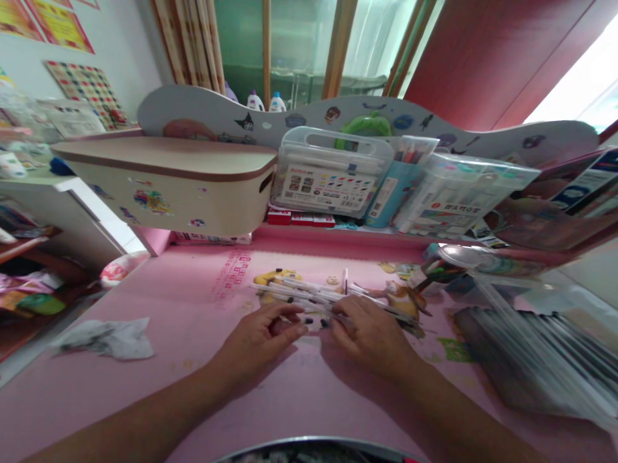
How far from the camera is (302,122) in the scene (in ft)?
1.025

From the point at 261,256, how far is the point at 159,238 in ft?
0.722

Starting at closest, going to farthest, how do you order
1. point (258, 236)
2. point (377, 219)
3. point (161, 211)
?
point (161, 211)
point (377, 219)
point (258, 236)

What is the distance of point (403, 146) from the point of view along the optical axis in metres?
0.279

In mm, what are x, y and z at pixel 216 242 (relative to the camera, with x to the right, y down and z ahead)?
(-228, 36, 481)

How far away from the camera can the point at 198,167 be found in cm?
20.6

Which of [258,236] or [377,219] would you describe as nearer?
[377,219]

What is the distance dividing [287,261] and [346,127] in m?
0.357

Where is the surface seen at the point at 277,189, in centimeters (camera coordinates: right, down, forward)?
(-5.2, -9.1, 32.2)

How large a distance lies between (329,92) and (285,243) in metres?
2.280

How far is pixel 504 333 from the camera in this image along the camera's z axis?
0.299 m

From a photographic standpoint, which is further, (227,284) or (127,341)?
(227,284)

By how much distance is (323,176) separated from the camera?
305mm

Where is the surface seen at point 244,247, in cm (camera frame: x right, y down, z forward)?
(-15.8, 5.2, 48.0)

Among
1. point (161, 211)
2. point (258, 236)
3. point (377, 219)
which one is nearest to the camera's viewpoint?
point (161, 211)

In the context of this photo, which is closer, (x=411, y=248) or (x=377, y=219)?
(x=377, y=219)

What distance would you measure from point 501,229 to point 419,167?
21.5 cm

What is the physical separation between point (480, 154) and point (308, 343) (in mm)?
486

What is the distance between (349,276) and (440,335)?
0.618 feet

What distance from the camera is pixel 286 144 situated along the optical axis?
0.916ft

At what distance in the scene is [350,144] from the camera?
1.093 feet

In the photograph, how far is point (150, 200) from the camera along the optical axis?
9.10 inches

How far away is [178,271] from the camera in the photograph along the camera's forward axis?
39.5cm
